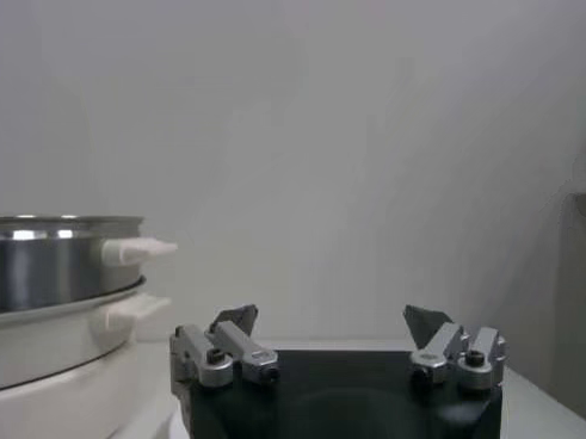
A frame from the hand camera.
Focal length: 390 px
range the surface at (208,23) to the steamer @ (24,258) (inches) = 21
closer one (the steamer @ (24,258), the surface at (147,36)) = steamer @ (24,258)
the surface at (365,87) z distance from camera (inches) = 28
true distance the surface at (35,206) to the surface at (258,33) (inches) = 19
the surface at (35,206) camera distance (inches) = 27
